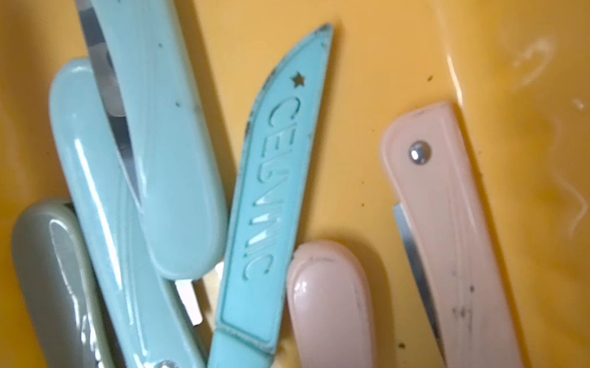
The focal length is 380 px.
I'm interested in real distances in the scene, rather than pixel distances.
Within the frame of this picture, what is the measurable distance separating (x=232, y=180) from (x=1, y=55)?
2.99 inches

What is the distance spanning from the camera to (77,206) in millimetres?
112

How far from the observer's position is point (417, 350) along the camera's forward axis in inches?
4.27

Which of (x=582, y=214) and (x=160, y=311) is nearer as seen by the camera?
(x=582, y=214)

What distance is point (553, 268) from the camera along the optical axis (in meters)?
0.09

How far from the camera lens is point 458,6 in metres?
0.10

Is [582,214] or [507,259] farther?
[507,259]

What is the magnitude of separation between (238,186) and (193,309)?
3.7 cm

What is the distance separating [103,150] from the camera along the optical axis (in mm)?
110

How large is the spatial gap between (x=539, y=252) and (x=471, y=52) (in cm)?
5.3

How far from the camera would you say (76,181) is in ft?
0.36

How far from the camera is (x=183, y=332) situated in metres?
0.11

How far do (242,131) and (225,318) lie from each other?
0.05m

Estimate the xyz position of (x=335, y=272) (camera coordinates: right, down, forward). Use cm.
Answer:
(1.1, 2.2, 10.1)

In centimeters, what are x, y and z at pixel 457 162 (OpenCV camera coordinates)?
(4.3, -0.5, 9.8)

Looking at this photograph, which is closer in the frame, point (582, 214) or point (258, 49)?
point (582, 214)

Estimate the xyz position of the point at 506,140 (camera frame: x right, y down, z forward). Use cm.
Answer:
(5.6, -1.1, 9.8)

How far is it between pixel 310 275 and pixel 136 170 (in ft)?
0.18

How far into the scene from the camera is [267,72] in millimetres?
112

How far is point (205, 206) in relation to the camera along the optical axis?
0.343ft
